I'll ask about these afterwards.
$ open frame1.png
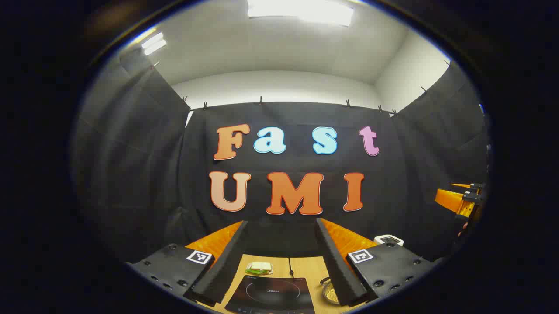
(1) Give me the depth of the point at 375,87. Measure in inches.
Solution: 78.8
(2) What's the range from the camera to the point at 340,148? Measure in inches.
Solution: 35.4
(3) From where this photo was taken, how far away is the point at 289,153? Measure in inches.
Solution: 35.9
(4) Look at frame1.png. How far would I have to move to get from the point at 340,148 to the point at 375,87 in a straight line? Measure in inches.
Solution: 96.4
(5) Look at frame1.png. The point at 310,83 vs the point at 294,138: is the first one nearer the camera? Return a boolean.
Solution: False
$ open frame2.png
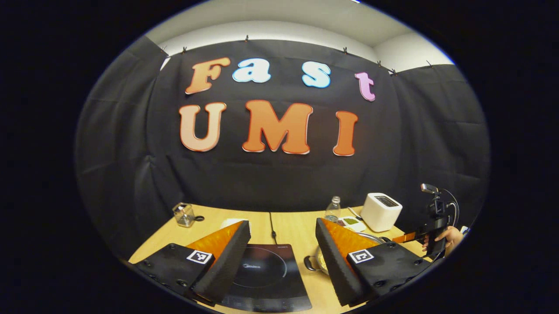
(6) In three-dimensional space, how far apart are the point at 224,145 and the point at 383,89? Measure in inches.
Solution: 45.7
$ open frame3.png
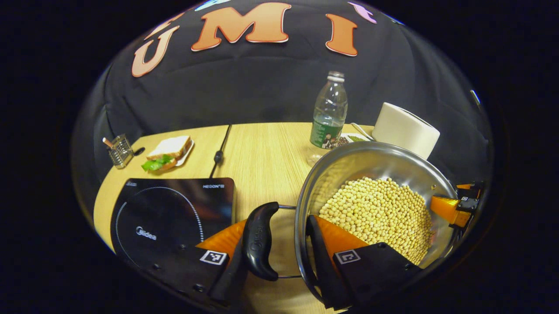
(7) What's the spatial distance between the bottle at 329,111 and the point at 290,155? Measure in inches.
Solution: 6.4
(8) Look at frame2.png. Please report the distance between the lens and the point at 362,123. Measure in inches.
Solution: 28.1
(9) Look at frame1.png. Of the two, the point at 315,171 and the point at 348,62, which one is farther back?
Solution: point at 348,62
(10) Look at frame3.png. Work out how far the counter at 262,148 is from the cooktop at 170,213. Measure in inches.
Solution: 11.1
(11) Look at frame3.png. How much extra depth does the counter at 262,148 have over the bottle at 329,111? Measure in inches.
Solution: 5.7
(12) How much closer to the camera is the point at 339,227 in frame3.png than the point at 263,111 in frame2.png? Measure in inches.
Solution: 22.2
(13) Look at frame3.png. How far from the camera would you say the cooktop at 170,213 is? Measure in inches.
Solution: 5.5
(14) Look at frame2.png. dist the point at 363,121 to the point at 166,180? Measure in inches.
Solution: 51.7
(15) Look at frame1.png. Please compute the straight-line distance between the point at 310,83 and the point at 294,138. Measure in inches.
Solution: 71.4
